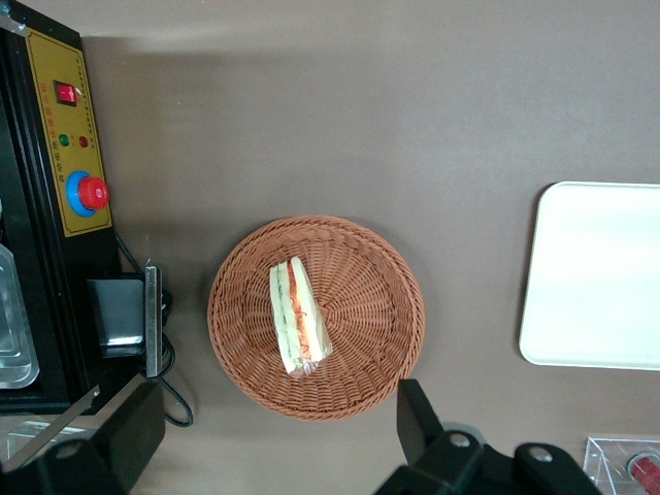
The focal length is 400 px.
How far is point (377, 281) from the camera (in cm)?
56.3
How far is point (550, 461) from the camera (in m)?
0.094
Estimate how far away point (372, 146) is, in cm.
54.0
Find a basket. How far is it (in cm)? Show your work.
Pixel: (367, 294)
Edge pixels: (207, 318), (424, 318)
Size in the image = 424 - 207 = 217 px
Real size ≈ 29.1 cm
Depth = focal length · real size / size in the image = 400 · 29.1 / 217 = 53.6 cm
